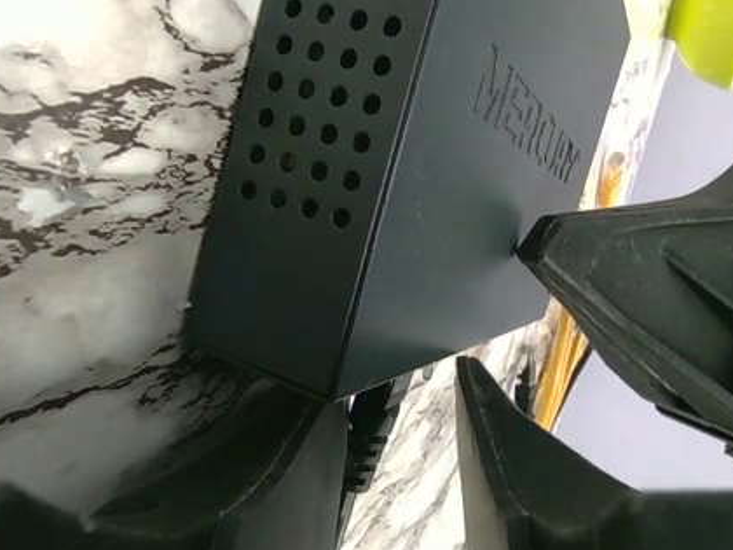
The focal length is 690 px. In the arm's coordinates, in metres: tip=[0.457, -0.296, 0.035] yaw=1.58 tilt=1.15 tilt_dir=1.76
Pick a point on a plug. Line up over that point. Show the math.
Plug: at (369, 444)
Going straight down, the gripper lands at: (399, 372)
Offset right in the picture ≈ -0.015 m
Offset up in the picture ≈ -0.008 m
Picture right, in the arm's axes = (cos(yaw), sin(yaw)) = (cos(1.58), sin(1.58)) = (-0.009, 1.000)
Picture up, in the arm's axes = (-sin(yaw), cos(yaw)) = (-1.000, -0.009)
Move = offset right * picture right + offset up * picture up = -0.015 * (-0.009, 1.000) + (-0.008) * (-1.000, -0.009) = (0.008, -0.015) m
Goal = tip + move = (0.457, -0.296) + (0.008, -0.015) = (0.465, -0.311) m
Distance to move = sqrt(0.008^2 + (-0.015)^2) = 0.017 m
Lined up to begin with (within 0.02 m)? 0.017 < 0.02, so yes
